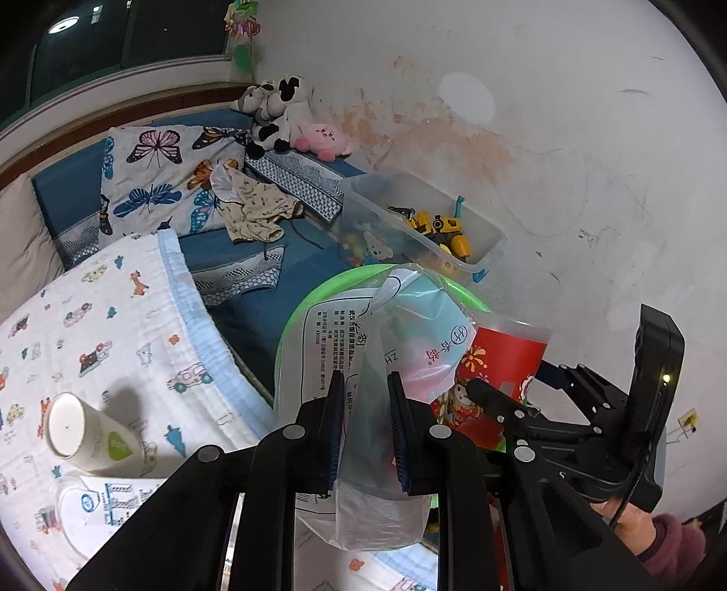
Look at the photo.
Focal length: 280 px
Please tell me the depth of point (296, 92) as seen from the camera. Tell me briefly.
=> About 82.6 centimeters from the camera.
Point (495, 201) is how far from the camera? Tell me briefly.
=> Maybe 73.0 centimeters.
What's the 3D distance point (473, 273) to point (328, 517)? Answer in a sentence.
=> It's about 64.7 centimeters.
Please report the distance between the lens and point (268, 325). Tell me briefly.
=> Approximately 65.5 centimeters.
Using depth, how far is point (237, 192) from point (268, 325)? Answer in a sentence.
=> I'd say 53.0 centimeters.
